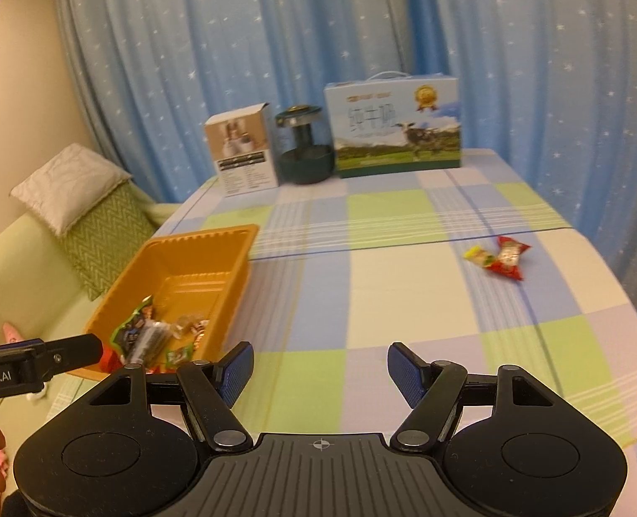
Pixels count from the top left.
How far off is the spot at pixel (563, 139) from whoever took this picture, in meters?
Approximately 0.613 meters.
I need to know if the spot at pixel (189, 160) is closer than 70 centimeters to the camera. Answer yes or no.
No.
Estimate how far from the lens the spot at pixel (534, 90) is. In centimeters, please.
Approximately 58.0 centimeters.
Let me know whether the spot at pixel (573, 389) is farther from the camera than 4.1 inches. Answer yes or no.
Yes.
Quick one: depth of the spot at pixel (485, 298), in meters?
Approximately 0.335 meters.
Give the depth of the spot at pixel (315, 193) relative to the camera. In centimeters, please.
Approximately 63.3 centimeters.
